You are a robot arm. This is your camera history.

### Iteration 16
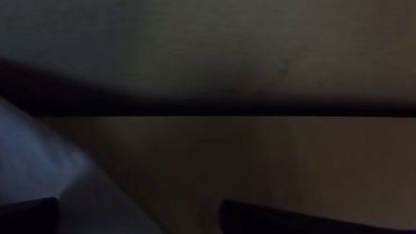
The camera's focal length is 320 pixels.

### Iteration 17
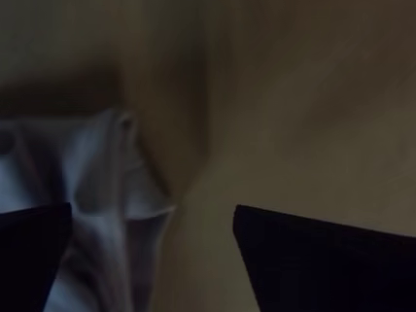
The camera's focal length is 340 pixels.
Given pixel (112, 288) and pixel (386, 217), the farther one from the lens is pixel (386, 217).
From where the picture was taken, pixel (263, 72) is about 5.3 inches away.
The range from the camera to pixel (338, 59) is 5.5 inches.
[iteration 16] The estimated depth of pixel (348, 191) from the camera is 5.0 inches.
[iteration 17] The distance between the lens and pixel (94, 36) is 4.6 inches.
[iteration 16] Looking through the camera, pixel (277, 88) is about 5.7 inches away.
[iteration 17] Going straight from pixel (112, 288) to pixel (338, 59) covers 5.5 inches.
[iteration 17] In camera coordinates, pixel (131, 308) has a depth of 5.4 inches.
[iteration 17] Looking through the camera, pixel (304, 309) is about 3.1 inches away.
